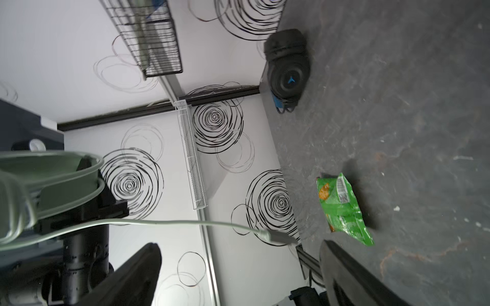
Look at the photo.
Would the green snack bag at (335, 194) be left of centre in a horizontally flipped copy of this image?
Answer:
yes
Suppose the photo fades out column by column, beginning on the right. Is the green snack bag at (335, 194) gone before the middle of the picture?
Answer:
yes
